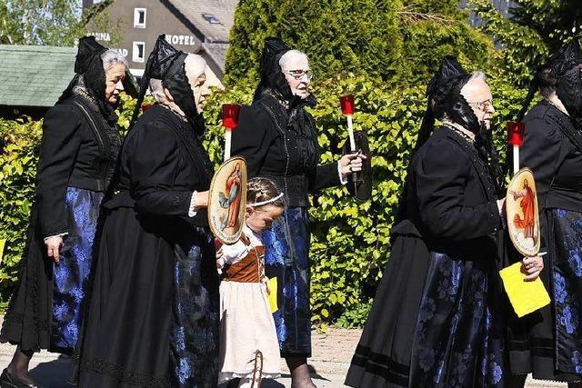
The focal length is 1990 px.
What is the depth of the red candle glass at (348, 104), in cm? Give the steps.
Edge pixels: (347, 94), (347, 115)
True size: about 11.2 cm
Size in pixels = 115 - 94 = 21 px
Distance = focal length * true size / size in pixels = 1990 * 11.2 / 21 = 1061.3 cm
